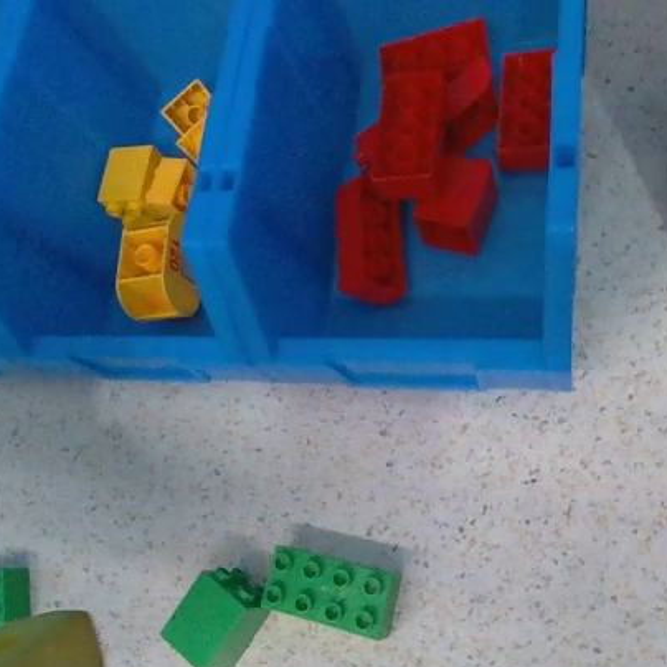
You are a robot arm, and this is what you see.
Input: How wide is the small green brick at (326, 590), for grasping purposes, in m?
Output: 0.030 m.
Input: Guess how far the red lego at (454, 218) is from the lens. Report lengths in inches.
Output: 13.1 in.
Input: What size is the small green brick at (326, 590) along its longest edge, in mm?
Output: 64 mm.
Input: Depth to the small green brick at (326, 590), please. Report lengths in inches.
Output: 12.4 in.
